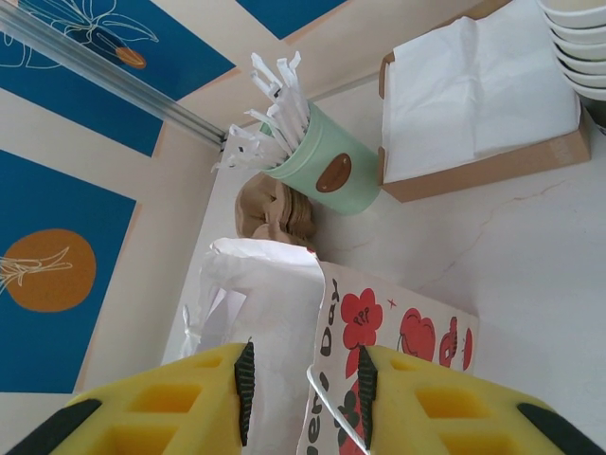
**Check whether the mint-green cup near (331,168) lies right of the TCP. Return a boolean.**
True

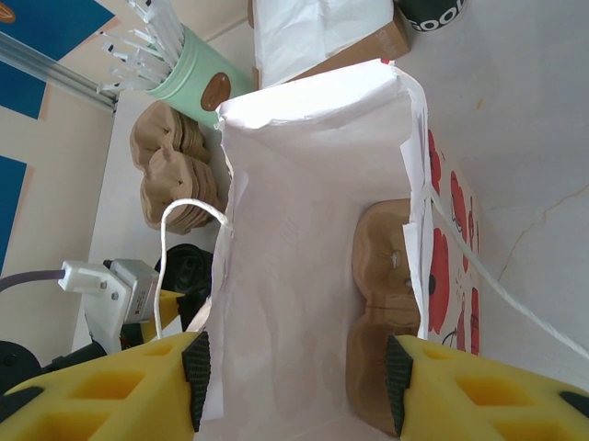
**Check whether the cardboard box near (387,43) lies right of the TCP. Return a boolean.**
True

